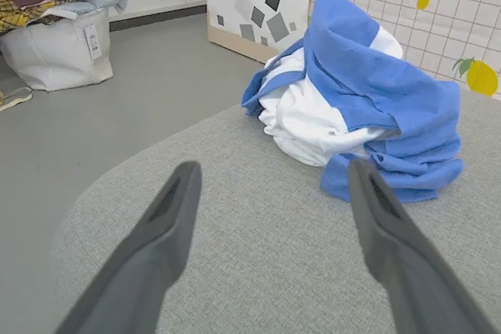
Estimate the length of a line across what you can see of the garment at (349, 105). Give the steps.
Physical size ≈ 19.8 cm
Edge pixels: (282, 53), (449, 182)
Size in the image = √((449 - 282)² + (182 - 53)²) = 211 px
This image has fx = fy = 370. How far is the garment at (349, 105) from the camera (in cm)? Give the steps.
Depth = focal length · physical size / size in the image = 370 · 19.8 / 211 = 34.7 cm
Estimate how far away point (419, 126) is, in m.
0.278
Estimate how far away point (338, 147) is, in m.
0.304
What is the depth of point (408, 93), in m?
0.295
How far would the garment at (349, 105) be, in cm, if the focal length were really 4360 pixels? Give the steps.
Depth = focal length · physical size / size in the image = 4360 · 19.8 / 211 = 409.1 cm
